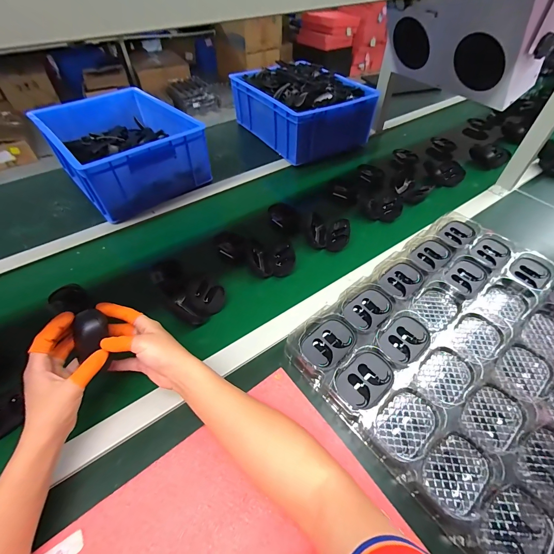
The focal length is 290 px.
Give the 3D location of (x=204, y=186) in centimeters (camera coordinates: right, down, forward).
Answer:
(-19.4, -24.3, 77.8)

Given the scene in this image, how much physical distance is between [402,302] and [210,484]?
15.51 inches

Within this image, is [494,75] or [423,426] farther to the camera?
[494,75]

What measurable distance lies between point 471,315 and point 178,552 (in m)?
0.53

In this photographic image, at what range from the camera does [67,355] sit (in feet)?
1.33

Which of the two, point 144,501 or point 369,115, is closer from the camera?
point 144,501

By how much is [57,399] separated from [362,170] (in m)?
0.79

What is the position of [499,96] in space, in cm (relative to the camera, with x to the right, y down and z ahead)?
(44.7, -36.2, 57.9)

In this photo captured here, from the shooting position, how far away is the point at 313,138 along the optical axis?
31.37 inches

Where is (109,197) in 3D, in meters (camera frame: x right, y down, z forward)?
(-0.367, -0.174, 0.634)

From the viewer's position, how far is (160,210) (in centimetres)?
71.4

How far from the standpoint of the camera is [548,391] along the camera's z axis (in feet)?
1.34

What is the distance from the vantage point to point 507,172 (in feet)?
2.40

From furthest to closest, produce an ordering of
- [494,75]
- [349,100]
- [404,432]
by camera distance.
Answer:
[349,100] > [494,75] > [404,432]

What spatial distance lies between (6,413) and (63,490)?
14.7cm

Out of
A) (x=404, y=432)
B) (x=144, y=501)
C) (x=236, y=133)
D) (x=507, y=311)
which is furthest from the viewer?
(x=236, y=133)

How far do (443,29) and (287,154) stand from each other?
1.385 ft

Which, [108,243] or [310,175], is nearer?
[108,243]

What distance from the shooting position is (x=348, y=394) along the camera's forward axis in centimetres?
39.9

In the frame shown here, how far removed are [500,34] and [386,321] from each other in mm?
557

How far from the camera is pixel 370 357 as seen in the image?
17.04 inches

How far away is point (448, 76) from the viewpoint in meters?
0.64

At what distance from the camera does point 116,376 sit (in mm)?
429
